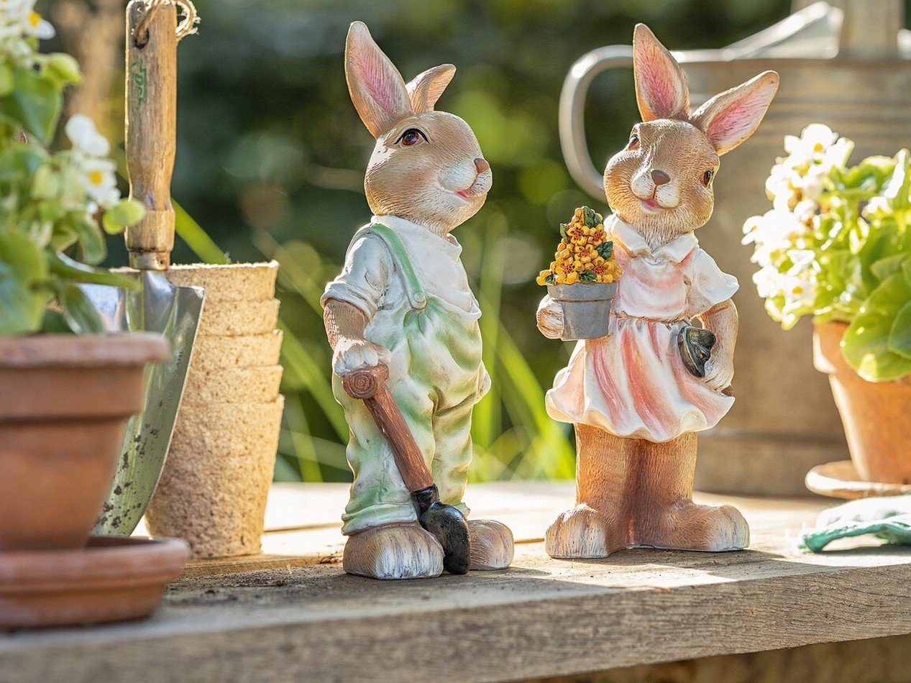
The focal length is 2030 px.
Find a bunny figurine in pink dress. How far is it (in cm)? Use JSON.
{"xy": [651, 323], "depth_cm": 96.8}
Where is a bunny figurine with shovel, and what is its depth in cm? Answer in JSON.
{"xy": [411, 331], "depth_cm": 90.9}
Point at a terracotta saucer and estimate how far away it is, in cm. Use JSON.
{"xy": [866, 489], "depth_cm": 108.6}
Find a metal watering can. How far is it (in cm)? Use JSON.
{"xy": [817, 84], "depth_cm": 120.4}
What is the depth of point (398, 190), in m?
0.925
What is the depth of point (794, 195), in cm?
110.8
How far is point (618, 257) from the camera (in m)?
0.975
